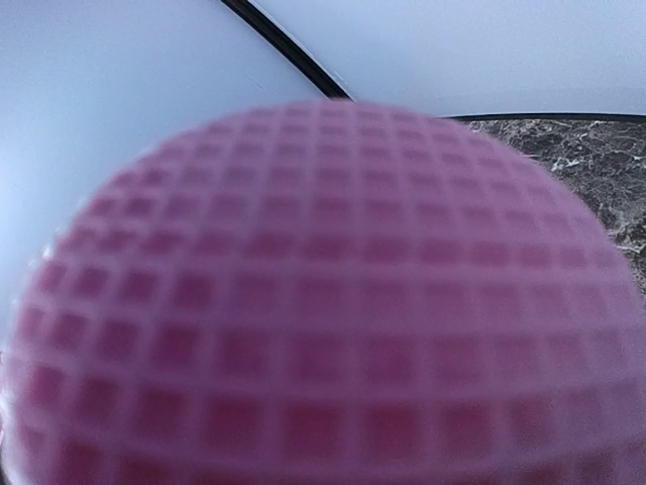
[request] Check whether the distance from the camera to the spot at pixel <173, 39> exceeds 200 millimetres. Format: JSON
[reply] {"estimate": true}
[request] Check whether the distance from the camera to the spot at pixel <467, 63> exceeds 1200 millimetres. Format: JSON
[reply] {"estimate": false}
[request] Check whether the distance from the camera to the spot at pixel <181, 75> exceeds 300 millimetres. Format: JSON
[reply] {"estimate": true}
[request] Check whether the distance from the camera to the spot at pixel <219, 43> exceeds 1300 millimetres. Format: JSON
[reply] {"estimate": false}
